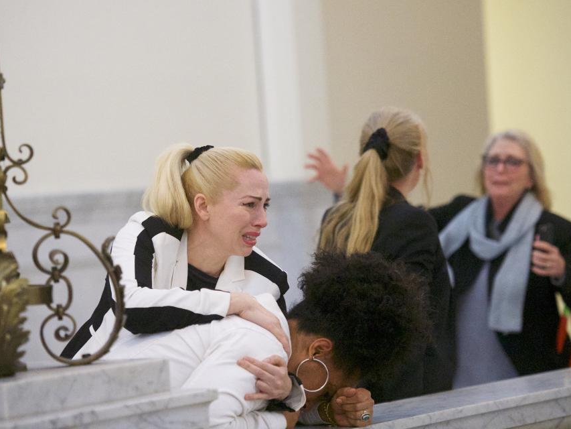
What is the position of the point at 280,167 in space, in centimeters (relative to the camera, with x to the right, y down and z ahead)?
(-4, -33, 1291)

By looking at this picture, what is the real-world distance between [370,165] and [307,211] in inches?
232

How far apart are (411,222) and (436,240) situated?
0.40 ft

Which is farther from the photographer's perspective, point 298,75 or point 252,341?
point 298,75

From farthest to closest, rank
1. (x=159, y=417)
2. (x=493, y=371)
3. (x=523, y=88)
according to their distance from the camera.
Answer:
(x=523, y=88)
(x=493, y=371)
(x=159, y=417)

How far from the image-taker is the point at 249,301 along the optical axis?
4.70 metres

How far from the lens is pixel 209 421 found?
13.8 ft

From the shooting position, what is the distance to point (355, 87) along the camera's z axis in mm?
13262

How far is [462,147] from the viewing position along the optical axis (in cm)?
1442

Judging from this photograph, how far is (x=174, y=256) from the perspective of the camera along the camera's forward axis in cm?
524

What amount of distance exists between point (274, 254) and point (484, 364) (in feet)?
11.4

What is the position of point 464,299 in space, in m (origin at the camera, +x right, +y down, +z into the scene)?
(0.93, 0.44, 9.56)

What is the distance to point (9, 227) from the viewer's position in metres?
10.3

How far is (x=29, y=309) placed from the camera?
1032 cm

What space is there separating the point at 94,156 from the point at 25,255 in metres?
1.42

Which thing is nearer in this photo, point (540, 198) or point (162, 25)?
point (540, 198)

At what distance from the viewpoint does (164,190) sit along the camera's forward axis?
5.33 meters

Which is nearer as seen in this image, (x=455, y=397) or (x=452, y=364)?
(x=455, y=397)

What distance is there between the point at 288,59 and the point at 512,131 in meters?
2.92

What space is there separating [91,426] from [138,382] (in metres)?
0.26

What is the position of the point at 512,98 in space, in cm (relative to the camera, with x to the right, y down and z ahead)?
(227, -116, 1845)

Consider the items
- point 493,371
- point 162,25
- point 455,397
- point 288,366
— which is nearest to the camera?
point 288,366

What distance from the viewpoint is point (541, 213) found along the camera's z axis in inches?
388
